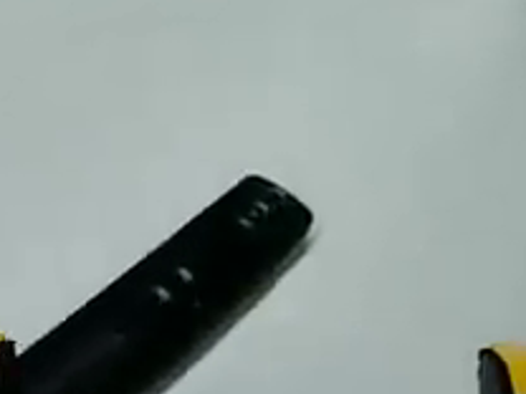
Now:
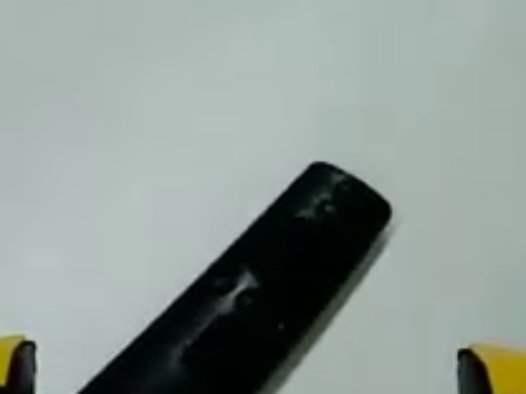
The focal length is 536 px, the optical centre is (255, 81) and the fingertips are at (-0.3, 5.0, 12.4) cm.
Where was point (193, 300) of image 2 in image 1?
[131, 284]
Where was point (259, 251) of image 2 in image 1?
[188, 249]
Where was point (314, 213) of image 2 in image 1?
[244, 220]
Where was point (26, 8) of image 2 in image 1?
[21, 44]
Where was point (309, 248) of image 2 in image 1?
[234, 250]
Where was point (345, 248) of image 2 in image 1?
[267, 249]
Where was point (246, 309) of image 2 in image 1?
[174, 294]
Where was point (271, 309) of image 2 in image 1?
[196, 295]
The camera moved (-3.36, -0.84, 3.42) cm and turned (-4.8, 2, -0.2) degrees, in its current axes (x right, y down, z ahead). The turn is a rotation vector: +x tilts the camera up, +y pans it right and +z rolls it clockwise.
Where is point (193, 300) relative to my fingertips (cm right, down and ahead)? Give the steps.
Match in image 1: (131, 284)
Lens distortion: too large to triangulate
Estimated depth ~ 15.4 cm
Right of the camera ~ -1.9 cm
Down from the camera ~ 6.7 cm
Offset = (right, down, depth) - fingertips = (-1.9, 6.7, 15.4) - (-0.3, 5.0, 12.4) = (-1.6, 1.7, 3.0) cm
Would closing now pinch that exact spot? no
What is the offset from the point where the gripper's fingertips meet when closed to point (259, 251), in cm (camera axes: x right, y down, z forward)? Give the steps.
Match in image 1: (188, 249)
Lens distortion: small
With the camera's turn undone = (188, 249) rotated by (4.8, -2, 0.2) degrees = (170, 201)
Parallax in x = 170 - 259 = -89 px
Pixels from centre = 170 - 255 = -85 px
Depth = (focal length * move right - pixels from centre * move ahead) / parallax = (536 * (-3.36) - (-85) * 3.42) / (-89) = (-1800.96 - (-290.7)) / (-89) = -1510.26 / (-89) = 17.0 cm
Right of the camera ~ 0.1 cm
Down from the camera ~ 5.6 cm
Offset = (right, down, depth) - fingertips = (0.1, 5.6, 17.0) - (-0.3, 5.0, 12.4) = (0.4, 0.6, 4.6) cm
Would closing now pinch that exact spot? no
